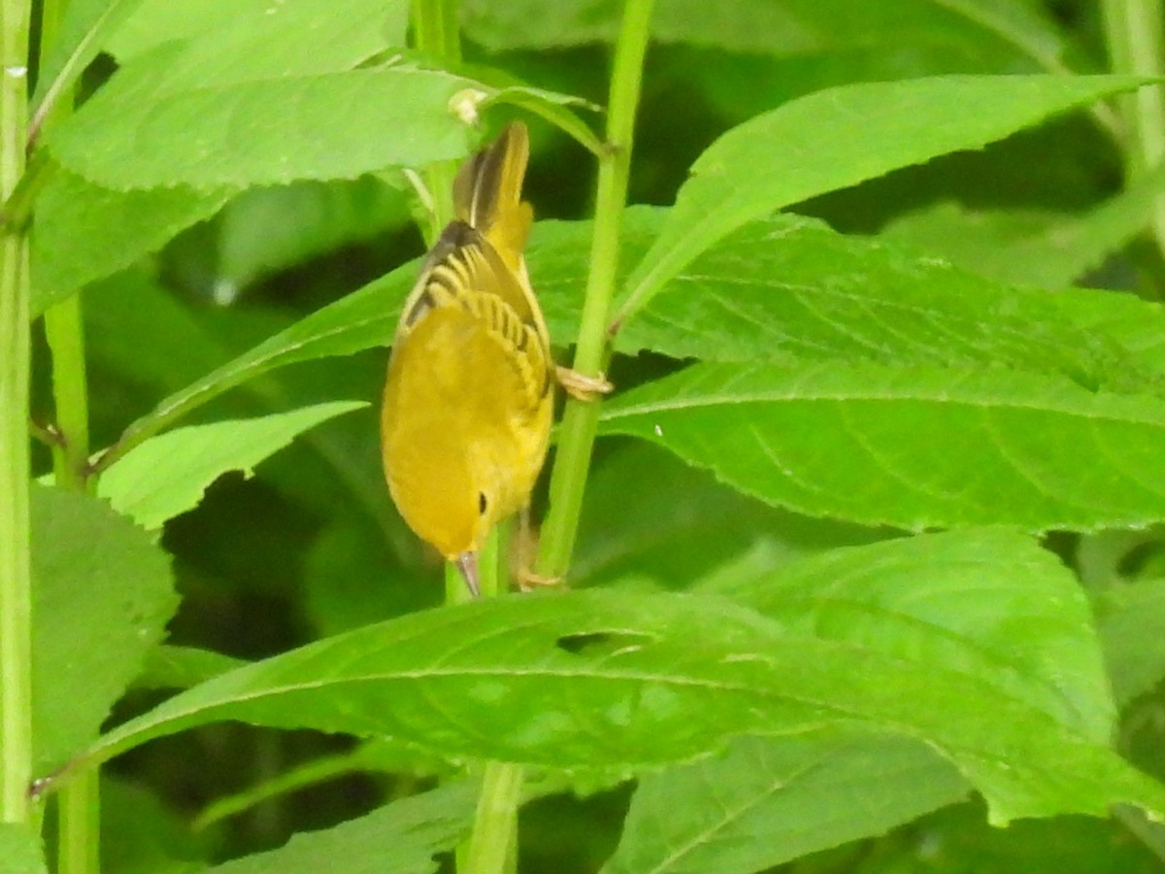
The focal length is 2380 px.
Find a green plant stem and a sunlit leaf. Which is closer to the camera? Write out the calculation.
Green plant stem: pixel (68, 391), depth ~ 61.9 cm
Sunlit leaf: pixel (848, 150), depth ~ 49.4 cm
Comparison: 49.4 < 61.9
Closer to the camera: sunlit leaf
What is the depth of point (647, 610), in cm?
46.1
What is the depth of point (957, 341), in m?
0.505
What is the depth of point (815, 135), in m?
0.501
